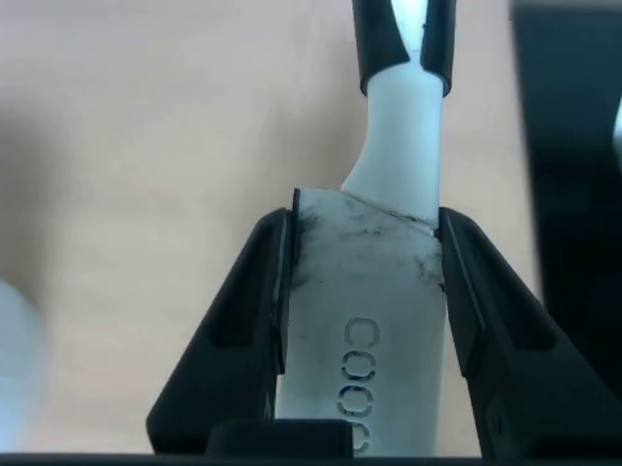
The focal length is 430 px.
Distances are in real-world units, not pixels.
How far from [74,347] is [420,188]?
0.275 meters

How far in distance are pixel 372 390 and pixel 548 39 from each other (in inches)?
16.88

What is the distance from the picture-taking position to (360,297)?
114mm

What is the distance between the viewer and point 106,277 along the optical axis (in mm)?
320

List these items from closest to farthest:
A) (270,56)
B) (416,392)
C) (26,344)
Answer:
1. (416,392)
2. (26,344)
3. (270,56)

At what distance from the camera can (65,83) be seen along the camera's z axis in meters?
0.429

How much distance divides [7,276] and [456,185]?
35.1 centimetres

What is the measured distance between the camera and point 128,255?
328mm

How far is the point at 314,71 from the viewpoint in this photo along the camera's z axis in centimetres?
41.9

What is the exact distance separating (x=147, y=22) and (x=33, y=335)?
346 millimetres

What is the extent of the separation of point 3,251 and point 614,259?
459 millimetres

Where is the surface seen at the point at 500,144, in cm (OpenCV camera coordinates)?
(16.4, -7.7, 35.9)

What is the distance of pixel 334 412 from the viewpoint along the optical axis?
110mm

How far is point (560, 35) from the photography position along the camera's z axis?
1.312 ft

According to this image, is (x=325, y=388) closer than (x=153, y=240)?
Yes

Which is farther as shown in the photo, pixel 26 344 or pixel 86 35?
pixel 86 35

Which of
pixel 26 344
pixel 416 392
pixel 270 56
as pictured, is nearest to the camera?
pixel 416 392

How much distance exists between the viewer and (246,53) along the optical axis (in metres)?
0.436

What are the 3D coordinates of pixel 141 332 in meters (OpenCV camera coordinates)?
(-0.116, 0.068, 0.298)

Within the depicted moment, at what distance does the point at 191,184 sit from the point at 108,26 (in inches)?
9.75

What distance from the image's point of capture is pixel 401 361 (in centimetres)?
11.2

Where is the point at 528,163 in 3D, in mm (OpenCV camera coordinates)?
(182, -58, 346)
